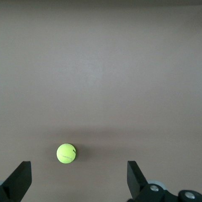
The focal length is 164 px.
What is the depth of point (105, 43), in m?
0.564
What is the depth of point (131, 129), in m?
0.576
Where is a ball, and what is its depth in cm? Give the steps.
Location: (66, 153)
Opposite edges: (66, 143), (66, 163)
Size in pixels = 163 − 143 = 20 px
Real size ≈ 6.3 cm
Depth = focal length × real size ÷ size in pixels = 164 × 6.3 ÷ 20 = 51.7 cm
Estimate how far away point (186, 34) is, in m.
0.555
